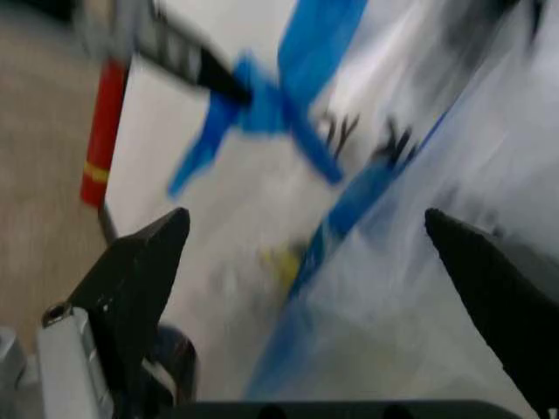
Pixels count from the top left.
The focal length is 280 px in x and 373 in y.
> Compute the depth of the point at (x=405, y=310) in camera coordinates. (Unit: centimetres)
It's roughly 21.2 centimeters from the lens.
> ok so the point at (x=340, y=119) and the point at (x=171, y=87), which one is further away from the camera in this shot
Farther: the point at (x=171, y=87)
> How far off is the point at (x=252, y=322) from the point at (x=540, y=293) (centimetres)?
It comes to 19.8 centimeters.
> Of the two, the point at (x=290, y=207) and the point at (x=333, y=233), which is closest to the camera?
It looks like the point at (x=333, y=233) is nearer.
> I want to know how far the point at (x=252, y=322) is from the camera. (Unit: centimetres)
Somewhere near 24.1 centimeters.
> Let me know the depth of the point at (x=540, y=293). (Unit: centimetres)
7.1 centimeters, roughly.
